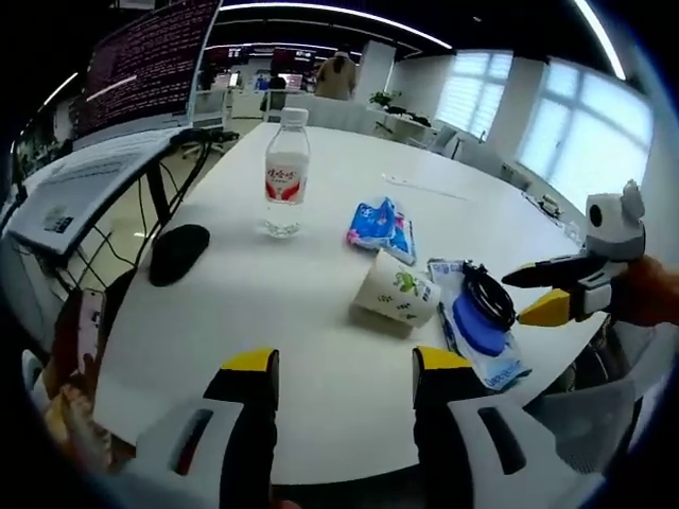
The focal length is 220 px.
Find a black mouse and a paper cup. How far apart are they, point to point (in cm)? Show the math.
Black mouse: at (177, 252), depth: about 21.6 cm
Paper cup: at (398, 294), depth: about 21.1 cm
Gap across the image: about 25.8 cm
Depth gap = 21.6 - 21.1 = 0.5 cm
Total distance = sqrt(gap across the image^2 + depth gap^2) = sqrt(25.8^2 + 0.5^2) = 25.8 cm
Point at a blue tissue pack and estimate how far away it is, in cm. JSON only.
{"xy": [380, 226], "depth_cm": 36.6}
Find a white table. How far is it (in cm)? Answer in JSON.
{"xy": [318, 350], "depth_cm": 20.0}
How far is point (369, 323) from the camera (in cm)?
23.6
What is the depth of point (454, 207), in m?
0.55
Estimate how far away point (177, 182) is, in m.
1.71
